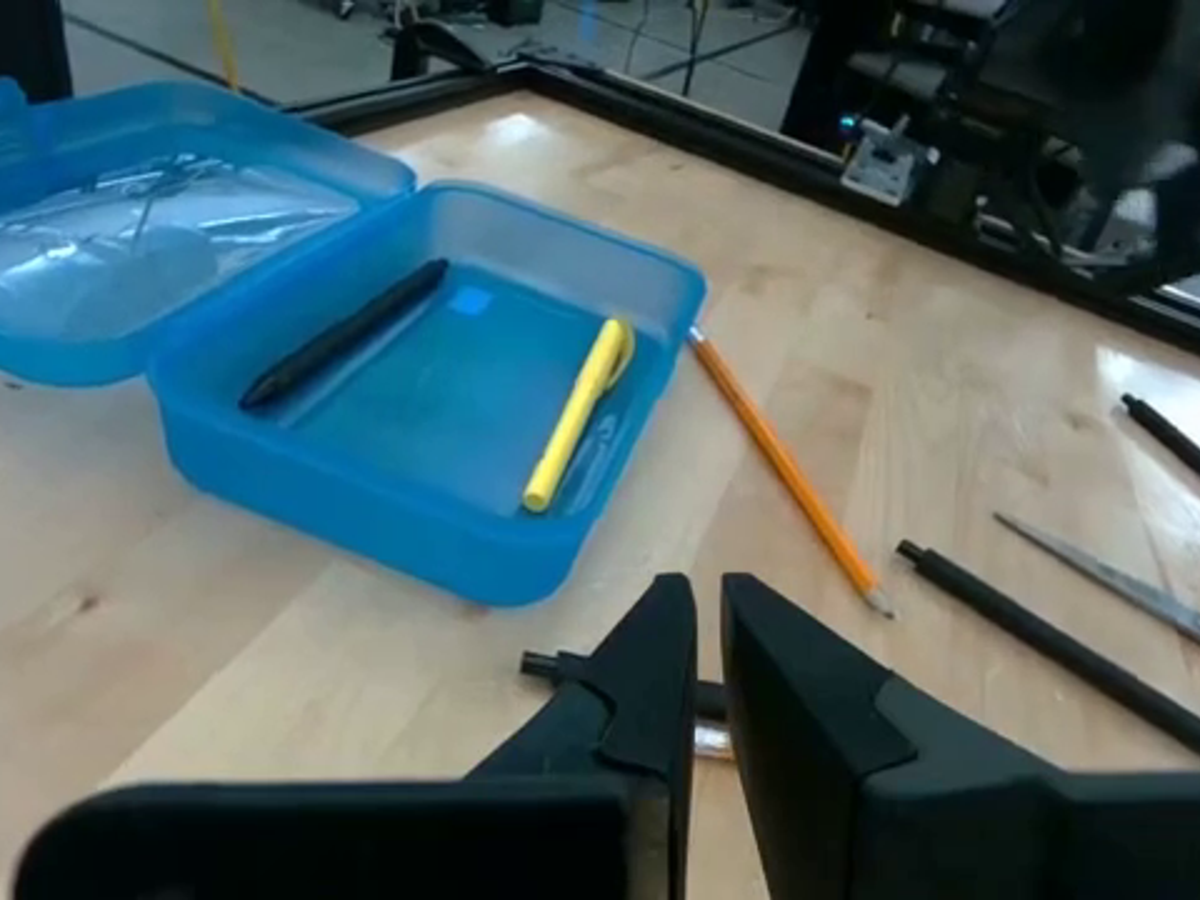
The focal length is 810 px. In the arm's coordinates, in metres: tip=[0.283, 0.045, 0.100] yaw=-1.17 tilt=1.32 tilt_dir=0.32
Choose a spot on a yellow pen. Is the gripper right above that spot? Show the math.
Yellow pen: at (576, 411)
Going straight down, the gripper lands: below the picture
Offset right in the picture ≈ -0.005 m
Offset up in the picture ≈ 0.169 m
Picture right, in the arm's axes = (cos(yaw), sin(yaw)) = (cos(-1.17), sin(-1.17)) = (0.390, -0.921)
Picture up, in the arm's axes = (-sin(yaw), cos(yaw)) = (0.921, 0.390)
Move = offset right × picture right + offset up × picture up = -0.005 × (0.390, -0.921) + 0.169 × (0.921, 0.390) = (0.154, 0.071) m
New position = tip + move = (0.283, 0.045) + (0.154, 0.071) = (0.437, 0.116) m
Distance to move = √(0.154² + 0.071²) = 0.170 m
Lined up (within 0.02 m)? 0.170 ≥ 0.02, so no
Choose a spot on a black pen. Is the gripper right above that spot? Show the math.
Black pen: at (343, 336)
Going straight down, the gripper lands: below the picture
Offset right in the picture ≈ -0.095 m
Offset up in the picture ≈ 0.194 m
Picture right, in the arm's axes = (cos(yaw), sin(yaw)) = (cos(-1.17), sin(-1.17)) = (0.390, -0.921)
Picture up, in the arm's axes = (-sin(yaw), cos(yaw)) = (0.921, 0.390)
Move = offset right × picture right + offset up × picture up = -0.095 × (0.390, -0.921) + 0.194 × (0.921, 0.390) = (0.142, 0.163) m
New position = tip + move = (0.283, 0.045) + (0.142, 0.163) = (0.425, 0.208) m
Distance to move = √(0.142² + 0.163²) = 0.216 m
Lined up (within 0.02 m)? 0.216 ≥ 0.02, so no
